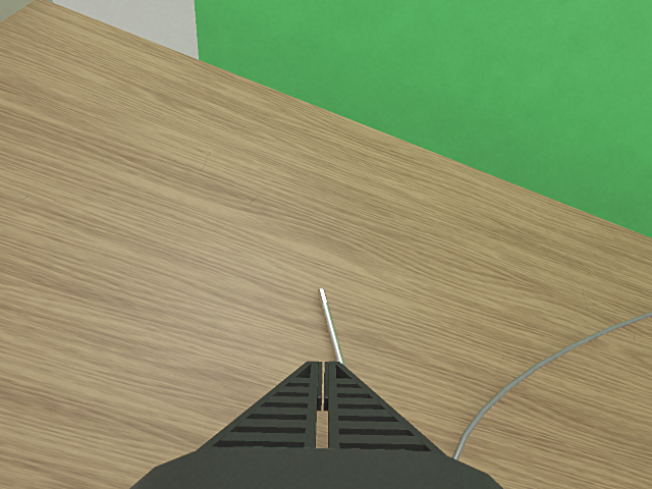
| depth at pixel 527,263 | 286 millimetres |
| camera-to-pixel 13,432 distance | 154 millimetres |
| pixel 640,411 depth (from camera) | 246 millimetres |
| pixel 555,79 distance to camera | 537 millimetres |
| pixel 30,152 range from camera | 219 millimetres |
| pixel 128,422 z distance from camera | 167 millimetres |
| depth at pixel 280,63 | 626 millimetres |
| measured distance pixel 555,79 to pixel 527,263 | 426 millimetres |
